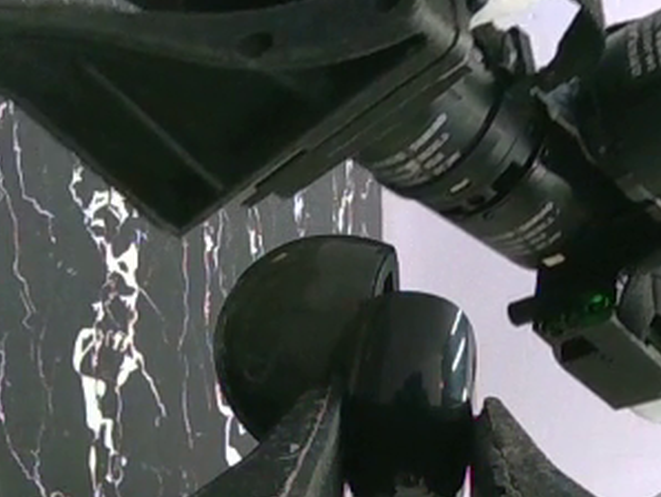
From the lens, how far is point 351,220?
0.802 meters

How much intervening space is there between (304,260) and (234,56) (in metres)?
0.071

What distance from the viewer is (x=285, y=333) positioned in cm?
15.1

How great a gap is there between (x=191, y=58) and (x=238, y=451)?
39.5 cm

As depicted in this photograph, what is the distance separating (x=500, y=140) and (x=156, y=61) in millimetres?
103

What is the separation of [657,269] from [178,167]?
0.165 metres

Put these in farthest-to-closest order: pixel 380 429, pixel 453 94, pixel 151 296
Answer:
pixel 151 296 > pixel 453 94 > pixel 380 429

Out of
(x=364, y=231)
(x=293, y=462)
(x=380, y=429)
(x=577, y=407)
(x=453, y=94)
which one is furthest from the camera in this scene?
(x=577, y=407)

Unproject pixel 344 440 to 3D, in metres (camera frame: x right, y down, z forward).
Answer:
(0.002, 0.030, 0.135)

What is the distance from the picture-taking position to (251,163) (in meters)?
0.230

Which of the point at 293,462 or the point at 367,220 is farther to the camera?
the point at 367,220

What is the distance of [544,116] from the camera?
0.886 feet

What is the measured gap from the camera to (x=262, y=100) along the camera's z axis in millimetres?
221

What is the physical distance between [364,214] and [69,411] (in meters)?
0.487

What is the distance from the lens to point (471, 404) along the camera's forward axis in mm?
136

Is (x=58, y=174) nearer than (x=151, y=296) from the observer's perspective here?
Yes

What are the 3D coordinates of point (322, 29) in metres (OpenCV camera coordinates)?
(-0.001, -0.049, 0.200)

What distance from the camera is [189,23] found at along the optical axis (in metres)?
0.210

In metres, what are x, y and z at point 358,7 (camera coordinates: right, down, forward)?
(0.007, -0.054, 0.198)

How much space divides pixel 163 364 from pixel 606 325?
259mm

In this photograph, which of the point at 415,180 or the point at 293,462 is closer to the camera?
the point at 293,462

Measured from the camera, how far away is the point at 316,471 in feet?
0.339

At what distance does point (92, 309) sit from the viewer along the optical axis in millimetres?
407
